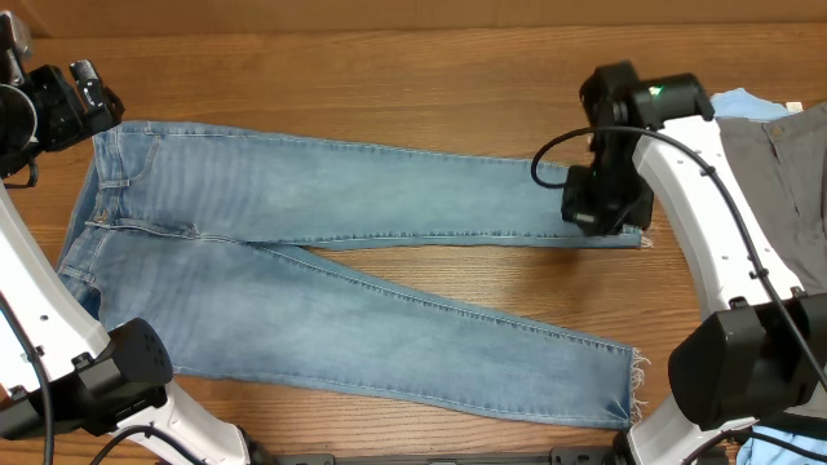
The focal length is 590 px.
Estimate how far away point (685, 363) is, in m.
0.490
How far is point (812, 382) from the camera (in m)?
0.460
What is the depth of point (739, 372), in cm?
44.1
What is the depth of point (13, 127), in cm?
48.9
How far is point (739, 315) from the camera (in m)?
0.427
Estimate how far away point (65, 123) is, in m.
0.538
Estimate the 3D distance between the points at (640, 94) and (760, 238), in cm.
16.5
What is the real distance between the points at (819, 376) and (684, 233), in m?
0.147
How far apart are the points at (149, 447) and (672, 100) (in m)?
0.583
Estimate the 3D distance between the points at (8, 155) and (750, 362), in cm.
65.4
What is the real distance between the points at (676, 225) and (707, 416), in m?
0.159
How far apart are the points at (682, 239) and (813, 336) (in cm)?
12.0
